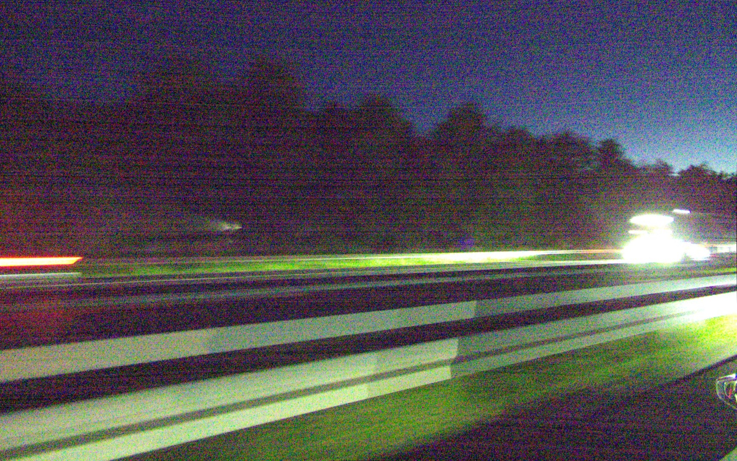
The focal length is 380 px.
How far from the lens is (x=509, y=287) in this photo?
293 inches

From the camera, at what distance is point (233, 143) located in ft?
85.7

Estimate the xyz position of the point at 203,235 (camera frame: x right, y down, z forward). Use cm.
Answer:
(-1063, 13, 2398)

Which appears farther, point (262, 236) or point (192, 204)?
point (262, 236)

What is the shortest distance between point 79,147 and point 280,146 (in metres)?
12.4

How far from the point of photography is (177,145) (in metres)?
23.6

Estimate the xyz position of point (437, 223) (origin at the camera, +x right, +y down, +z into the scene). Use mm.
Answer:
(5824, -820, 33464)

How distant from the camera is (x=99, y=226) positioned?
20.7 m

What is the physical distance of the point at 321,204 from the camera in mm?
28394

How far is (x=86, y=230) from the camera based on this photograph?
67.2 feet

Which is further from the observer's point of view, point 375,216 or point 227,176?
point 375,216

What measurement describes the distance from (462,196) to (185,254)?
2450 centimetres

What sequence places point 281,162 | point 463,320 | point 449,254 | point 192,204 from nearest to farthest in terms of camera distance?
point 463,320
point 192,204
point 281,162
point 449,254

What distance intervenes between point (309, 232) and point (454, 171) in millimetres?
14971

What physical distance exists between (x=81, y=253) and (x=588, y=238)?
48783 mm

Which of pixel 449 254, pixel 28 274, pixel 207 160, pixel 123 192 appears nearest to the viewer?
pixel 28 274

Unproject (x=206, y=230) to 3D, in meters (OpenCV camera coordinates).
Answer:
(-10.47, -0.19, 24.04)

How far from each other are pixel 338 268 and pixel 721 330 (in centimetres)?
1825

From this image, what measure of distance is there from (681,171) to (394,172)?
237 feet

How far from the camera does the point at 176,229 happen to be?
23.0 meters

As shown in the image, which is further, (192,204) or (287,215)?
(287,215)

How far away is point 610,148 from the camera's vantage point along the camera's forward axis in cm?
4845

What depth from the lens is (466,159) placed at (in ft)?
131
